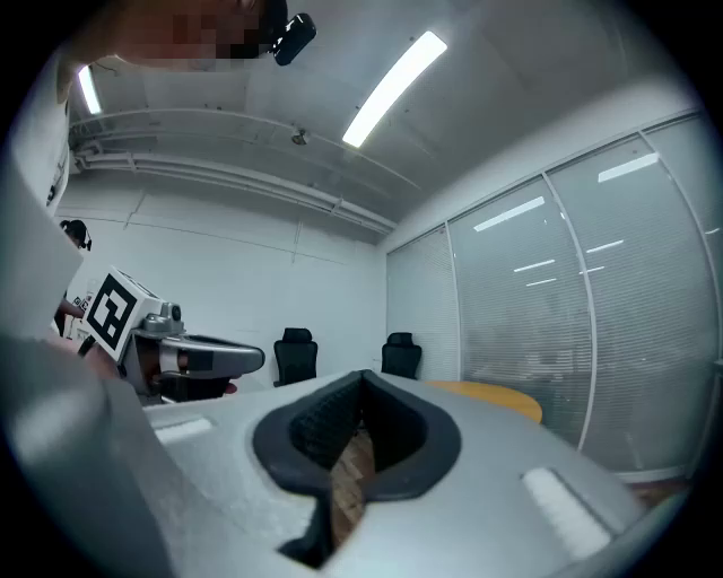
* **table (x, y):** [497, 399]
